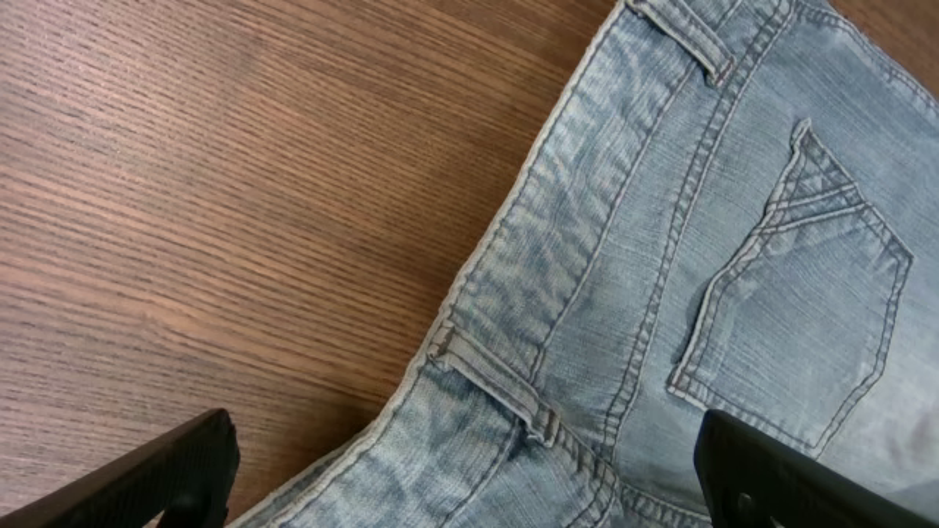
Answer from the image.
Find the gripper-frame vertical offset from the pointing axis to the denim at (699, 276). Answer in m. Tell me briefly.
You'd move 0.024 m down.
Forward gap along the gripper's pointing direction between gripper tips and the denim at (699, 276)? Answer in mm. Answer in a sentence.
The gripper's remaining advance to be level with the denim at (699, 276) is 115 mm.
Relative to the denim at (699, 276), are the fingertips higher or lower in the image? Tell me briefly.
The fingertips are lower in the image.
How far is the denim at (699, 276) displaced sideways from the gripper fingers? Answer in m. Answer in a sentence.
The lateral offset of the denim at (699, 276) from the gripper fingertips is 0.101 m right.
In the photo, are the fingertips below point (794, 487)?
No.
